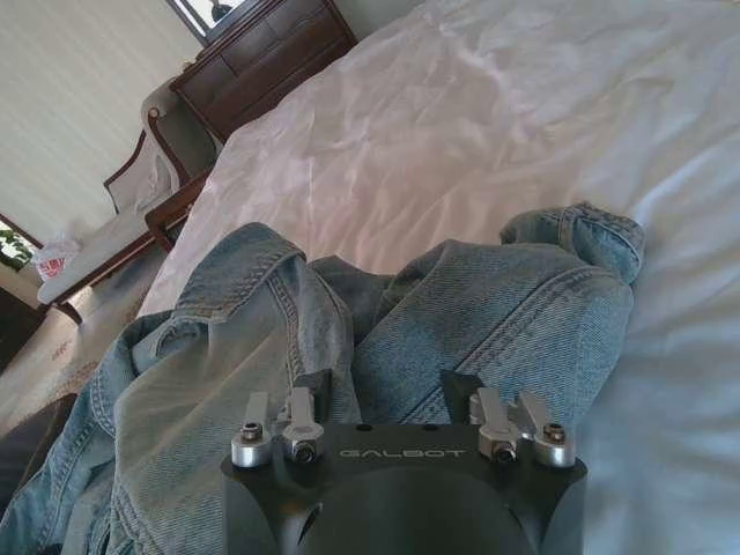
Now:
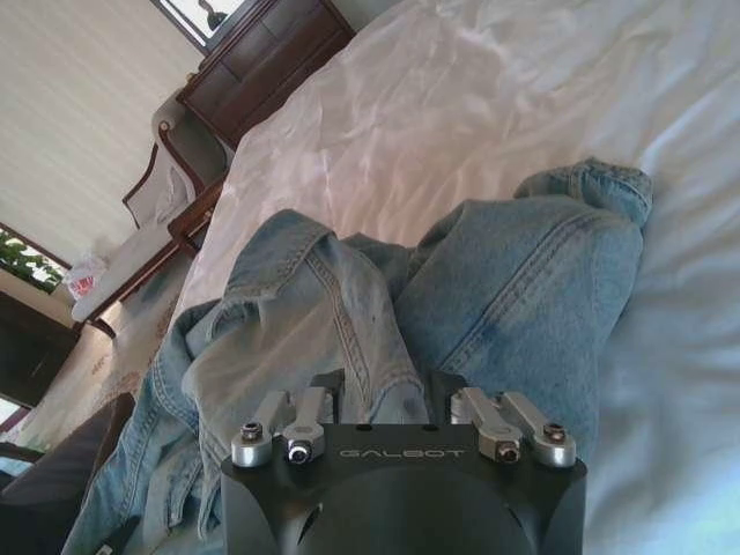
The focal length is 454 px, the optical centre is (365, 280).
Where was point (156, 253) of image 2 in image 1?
[131, 242]
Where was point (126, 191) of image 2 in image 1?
[108, 174]
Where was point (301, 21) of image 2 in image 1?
[304, 23]
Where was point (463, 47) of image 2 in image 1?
[462, 69]
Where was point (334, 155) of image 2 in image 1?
[321, 164]
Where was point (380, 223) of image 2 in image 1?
[360, 242]
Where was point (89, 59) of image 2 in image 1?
[83, 36]
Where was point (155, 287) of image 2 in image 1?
[130, 274]
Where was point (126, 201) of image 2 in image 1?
[107, 185]
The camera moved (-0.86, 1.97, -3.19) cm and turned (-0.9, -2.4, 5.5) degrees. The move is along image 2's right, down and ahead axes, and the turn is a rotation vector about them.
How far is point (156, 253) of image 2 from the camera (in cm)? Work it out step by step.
Same point in image 1: (131, 242)
Lens distortion: small
Without the rotation = (131, 242) rotated by (0.9, 2.4, -5.5) degrees = (151, 257)
Shift in x = 151 - 156 = -5 px, too small to triangulate
Depth by eye ~ 329.8 cm
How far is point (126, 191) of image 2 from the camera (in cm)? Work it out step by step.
Same point in image 1: (108, 174)
Lens distortion: small
Without the rotation = (108, 174) rotated by (0.9, 2.4, -5.5) degrees = (123, 193)
Shift in x = 123 - 126 = -3 px, too small to triangulate
Depth by eye ~ 370.9 cm
